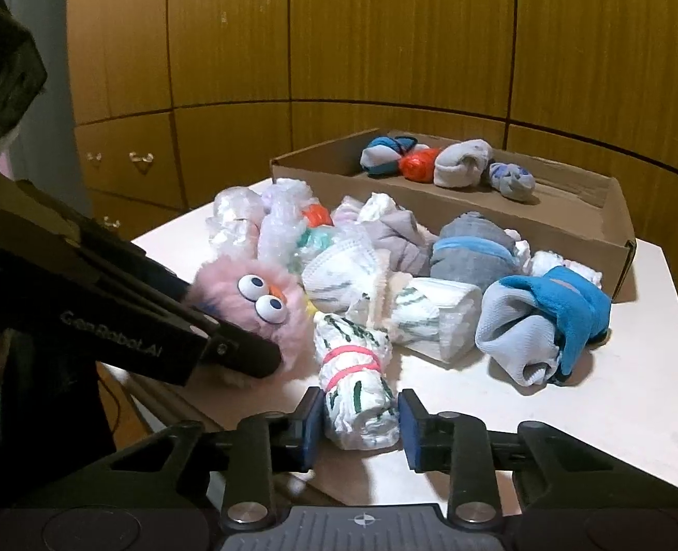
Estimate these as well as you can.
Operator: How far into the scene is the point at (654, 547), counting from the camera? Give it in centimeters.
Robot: 3.1
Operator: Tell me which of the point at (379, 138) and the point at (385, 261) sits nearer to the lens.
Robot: point at (385, 261)
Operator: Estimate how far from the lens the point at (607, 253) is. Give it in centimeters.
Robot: 21.2
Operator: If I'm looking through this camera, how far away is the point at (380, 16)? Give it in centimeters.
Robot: 43.0
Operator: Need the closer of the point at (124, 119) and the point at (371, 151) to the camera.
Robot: point at (371, 151)
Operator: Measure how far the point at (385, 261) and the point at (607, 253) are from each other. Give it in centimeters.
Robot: 15.4
